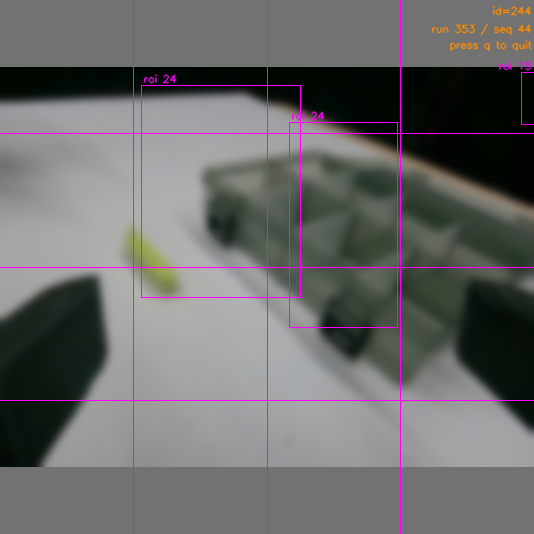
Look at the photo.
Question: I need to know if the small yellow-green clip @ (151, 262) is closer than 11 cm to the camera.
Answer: No.

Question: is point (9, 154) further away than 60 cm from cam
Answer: No.

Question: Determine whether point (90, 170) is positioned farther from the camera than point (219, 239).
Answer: Yes.

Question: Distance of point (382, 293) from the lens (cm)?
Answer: Approximately 22.6 cm.

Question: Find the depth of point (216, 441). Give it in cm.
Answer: Approximately 15.1 cm.

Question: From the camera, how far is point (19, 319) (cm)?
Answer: Approximately 6.2 cm.

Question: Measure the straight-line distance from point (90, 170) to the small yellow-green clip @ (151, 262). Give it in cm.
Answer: Approximately 17.0 cm.

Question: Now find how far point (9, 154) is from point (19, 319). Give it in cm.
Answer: Approximately 36.1 cm.

